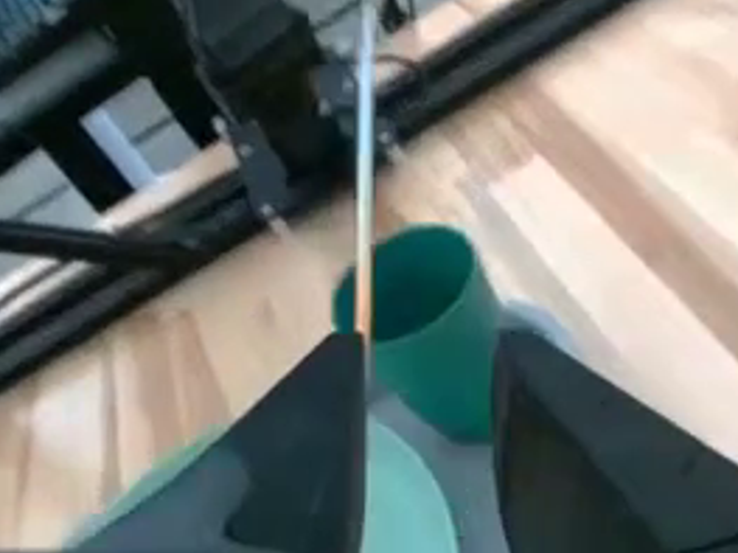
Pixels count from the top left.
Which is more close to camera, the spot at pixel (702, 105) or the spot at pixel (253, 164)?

the spot at pixel (702, 105)

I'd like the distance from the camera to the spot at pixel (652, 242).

0.55m

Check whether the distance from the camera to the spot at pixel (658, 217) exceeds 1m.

no

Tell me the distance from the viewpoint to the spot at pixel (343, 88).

0.77m

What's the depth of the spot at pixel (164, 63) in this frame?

1.20m

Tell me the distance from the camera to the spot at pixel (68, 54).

1.22m

